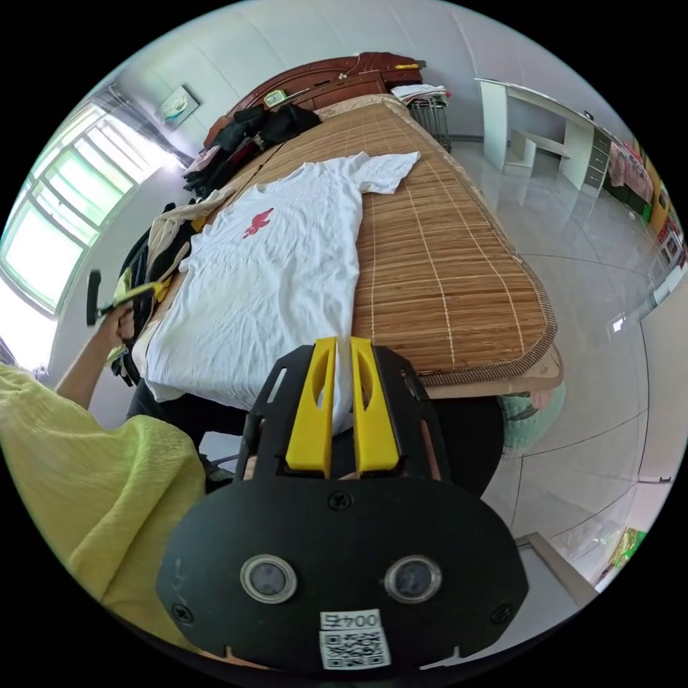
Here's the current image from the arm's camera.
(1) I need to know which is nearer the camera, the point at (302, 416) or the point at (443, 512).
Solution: I'd say the point at (443, 512).
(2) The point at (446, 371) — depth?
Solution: I'd say 160 millimetres.
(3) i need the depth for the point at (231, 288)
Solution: Somewhere near 340 millimetres.
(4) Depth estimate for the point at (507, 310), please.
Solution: Around 153 millimetres.
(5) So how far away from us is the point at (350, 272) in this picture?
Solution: The depth is 231 millimetres.
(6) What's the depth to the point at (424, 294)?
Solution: 190 millimetres from the camera.
